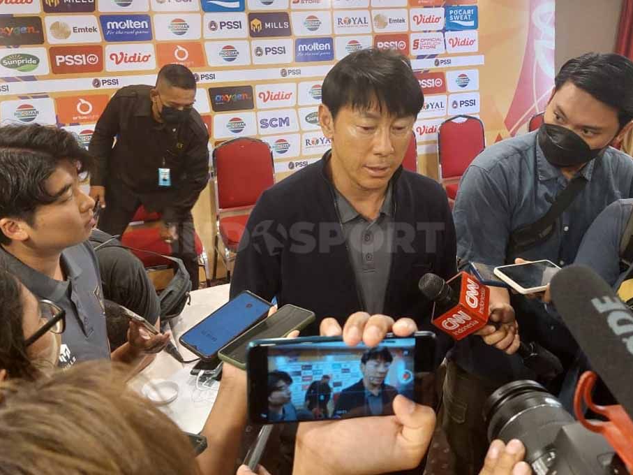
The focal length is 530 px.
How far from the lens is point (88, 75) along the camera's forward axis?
338 centimetres

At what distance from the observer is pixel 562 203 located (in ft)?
5.14

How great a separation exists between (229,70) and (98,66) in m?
0.84

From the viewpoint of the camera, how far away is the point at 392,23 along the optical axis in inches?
160

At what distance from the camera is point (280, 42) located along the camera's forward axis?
3.76 m

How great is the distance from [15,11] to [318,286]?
297 centimetres

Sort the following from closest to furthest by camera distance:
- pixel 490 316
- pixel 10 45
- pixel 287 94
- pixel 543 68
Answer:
pixel 490 316
pixel 10 45
pixel 287 94
pixel 543 68

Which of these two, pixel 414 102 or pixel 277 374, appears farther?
pixel 414 102

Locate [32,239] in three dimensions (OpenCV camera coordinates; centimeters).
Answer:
(-71, 1, 131)

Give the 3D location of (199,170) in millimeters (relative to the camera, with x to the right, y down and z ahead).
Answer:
(-745, -428, 3369)

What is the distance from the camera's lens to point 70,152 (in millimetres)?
1391

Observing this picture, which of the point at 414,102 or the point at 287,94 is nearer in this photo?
the point at 414,102

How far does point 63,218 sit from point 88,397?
1020 mm

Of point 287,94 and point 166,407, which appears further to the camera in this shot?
point 287,94

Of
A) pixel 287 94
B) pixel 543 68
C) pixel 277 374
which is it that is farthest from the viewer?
pixel 543 68

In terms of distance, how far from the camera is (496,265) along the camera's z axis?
5.00 feet

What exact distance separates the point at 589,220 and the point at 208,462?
52.0 inches

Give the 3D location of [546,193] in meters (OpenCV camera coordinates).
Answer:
(0.68, -0.13, 1.59)

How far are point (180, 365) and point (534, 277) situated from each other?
110cm

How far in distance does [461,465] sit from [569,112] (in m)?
1.11

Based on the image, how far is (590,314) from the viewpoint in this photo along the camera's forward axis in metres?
0.49

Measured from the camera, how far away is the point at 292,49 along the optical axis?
12.5ft

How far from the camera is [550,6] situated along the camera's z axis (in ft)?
14.6
